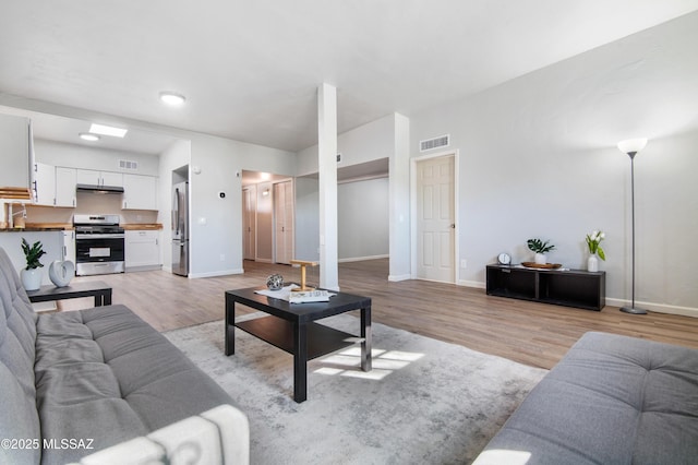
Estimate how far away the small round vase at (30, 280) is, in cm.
227.9
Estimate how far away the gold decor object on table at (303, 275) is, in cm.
214.6
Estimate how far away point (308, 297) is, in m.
1.962
